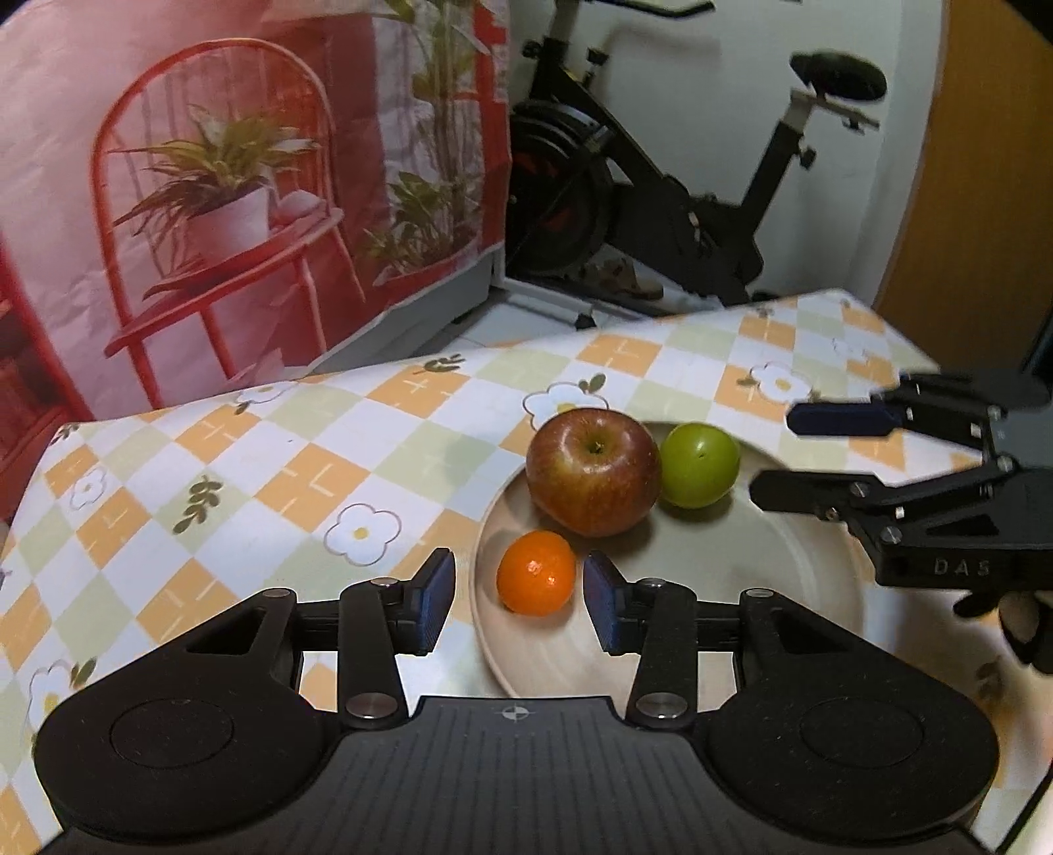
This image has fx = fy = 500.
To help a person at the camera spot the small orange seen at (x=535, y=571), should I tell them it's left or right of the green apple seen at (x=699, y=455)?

Left

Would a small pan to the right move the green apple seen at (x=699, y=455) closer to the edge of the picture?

No

